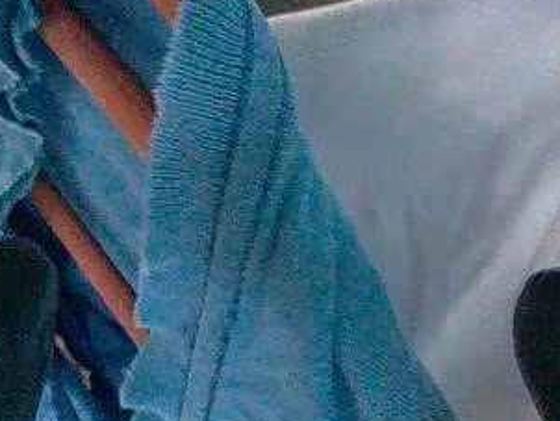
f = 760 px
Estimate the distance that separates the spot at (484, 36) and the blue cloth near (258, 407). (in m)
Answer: roughly 0.138 m
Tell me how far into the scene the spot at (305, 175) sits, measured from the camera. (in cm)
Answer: roughly 10.5 cm
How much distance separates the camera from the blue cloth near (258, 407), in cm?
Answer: roughly 12.0 cm
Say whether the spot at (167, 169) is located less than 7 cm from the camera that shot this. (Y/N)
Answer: N
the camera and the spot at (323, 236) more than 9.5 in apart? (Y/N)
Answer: N
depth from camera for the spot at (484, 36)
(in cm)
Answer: roughly 21.5 cm
